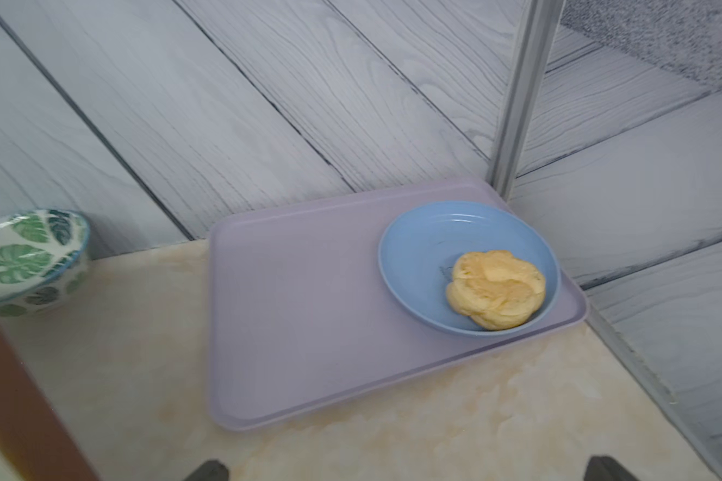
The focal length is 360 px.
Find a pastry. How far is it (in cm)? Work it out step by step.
Location: (496, 289)
Endpoints: (454, 266), (536, 311)
Size in the image = sqrt((536 - 454)^2 + (311 - 266)^2) = 94 px
Real size: about 8.5 cm
Depth = focal length * real size / size in the image = 360 * 8.5 / 94 = 32.6 cm
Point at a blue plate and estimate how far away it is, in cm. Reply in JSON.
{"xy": [425, 249], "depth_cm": 42.4}
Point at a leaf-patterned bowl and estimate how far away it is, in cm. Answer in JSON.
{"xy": [24, 261], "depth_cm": 36.1}
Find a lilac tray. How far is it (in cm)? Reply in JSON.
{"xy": [295, 334], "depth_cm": 34.4}
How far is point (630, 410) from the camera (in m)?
0.32
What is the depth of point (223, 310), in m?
0.36
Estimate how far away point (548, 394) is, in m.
0.32
